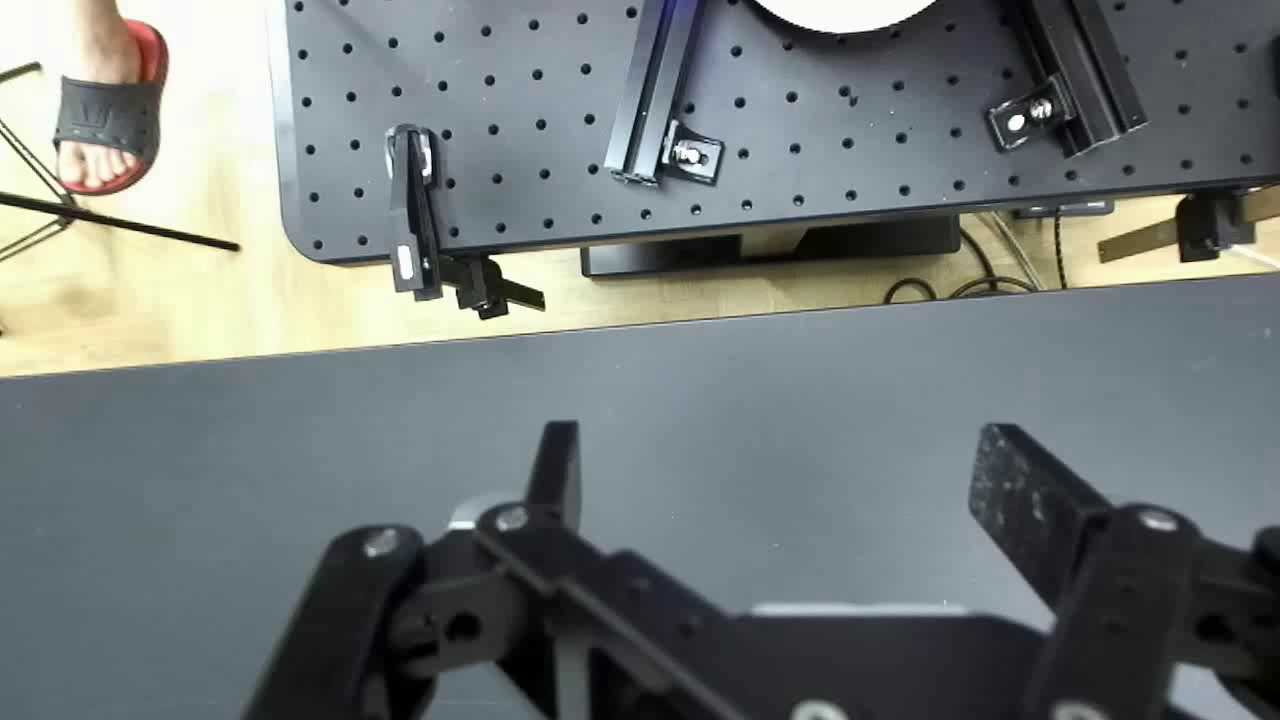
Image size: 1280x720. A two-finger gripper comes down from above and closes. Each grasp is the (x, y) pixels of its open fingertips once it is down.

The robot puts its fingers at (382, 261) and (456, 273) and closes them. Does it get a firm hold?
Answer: Yes

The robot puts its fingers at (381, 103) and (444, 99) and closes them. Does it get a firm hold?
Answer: No

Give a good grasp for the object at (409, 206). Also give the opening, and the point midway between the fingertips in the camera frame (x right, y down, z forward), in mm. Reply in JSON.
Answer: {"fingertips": [[385, 210], [448, 206]], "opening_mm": 41, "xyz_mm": [-140, -96, 452]}

